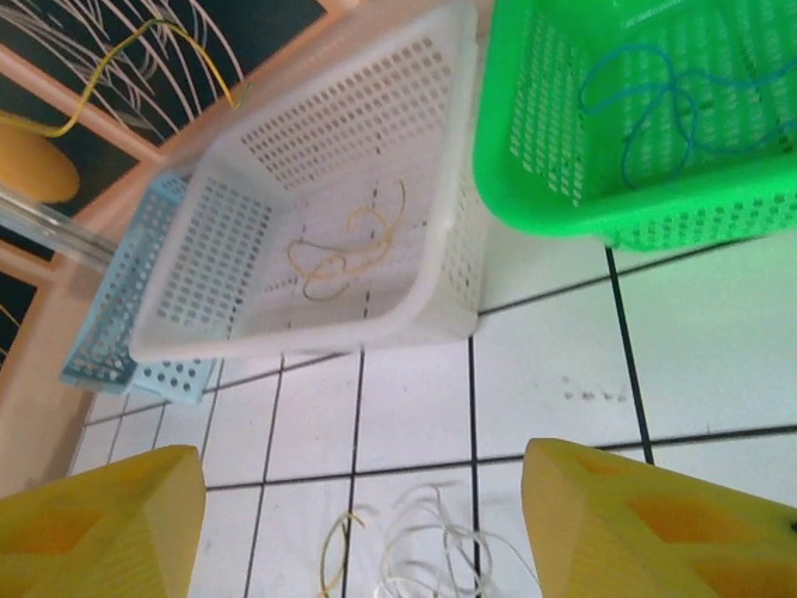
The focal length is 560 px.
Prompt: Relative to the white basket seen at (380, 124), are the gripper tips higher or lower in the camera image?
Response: lower

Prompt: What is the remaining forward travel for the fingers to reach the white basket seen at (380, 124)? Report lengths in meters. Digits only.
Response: 0.442

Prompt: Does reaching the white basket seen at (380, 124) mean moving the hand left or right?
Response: right

